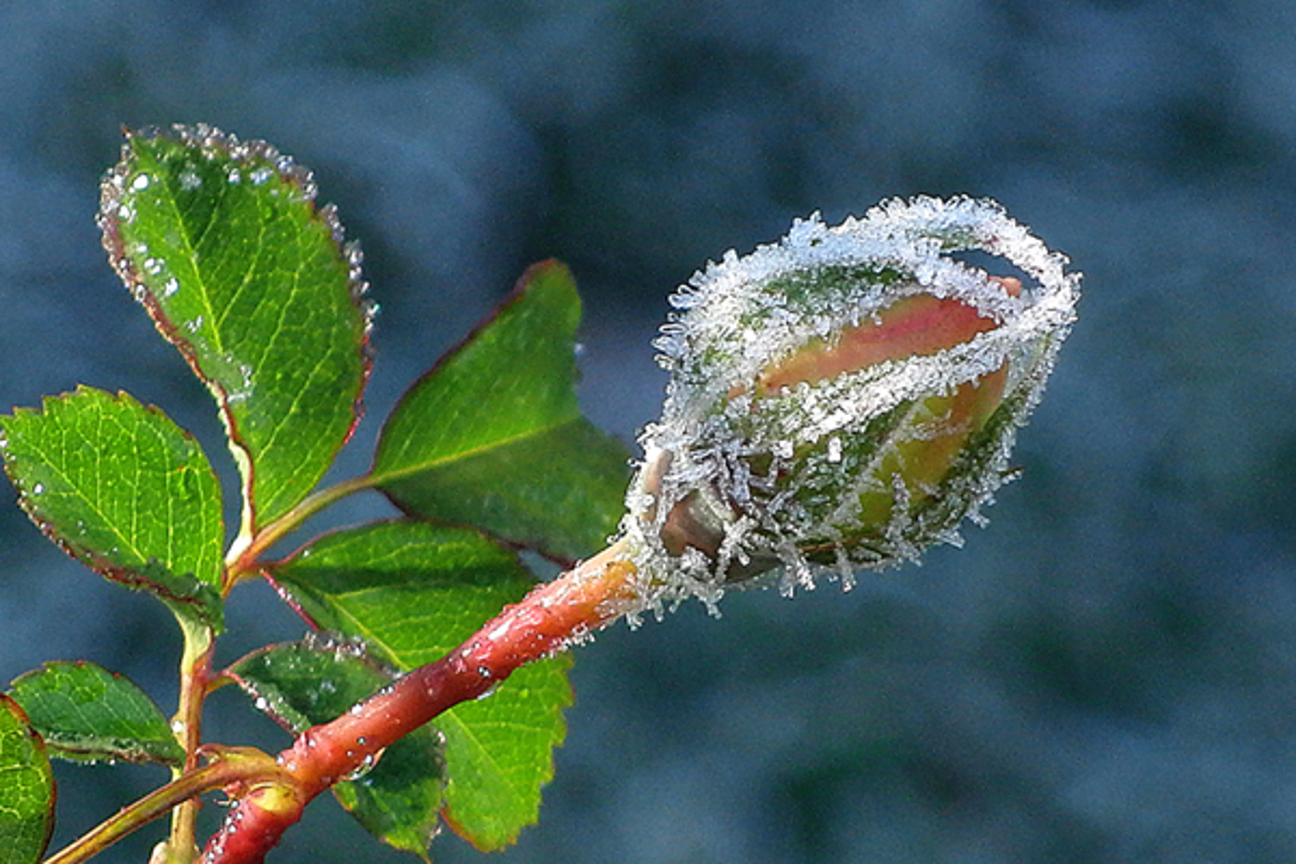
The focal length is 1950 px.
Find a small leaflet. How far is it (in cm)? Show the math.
Position in the image: (247, 294)
Edges: (169, 130), (325, 467)
Span in the image = sqrt((325 - 169)^2 + (467 - 130)^2) = 371 px
Real span: about 2.0 cm
Depth = focal length * real span / span in the image = 1950 * 2.0 / 371 = 10.5 cm
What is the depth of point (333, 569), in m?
0.112
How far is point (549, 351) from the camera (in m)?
0.124
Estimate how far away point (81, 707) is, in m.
0.095
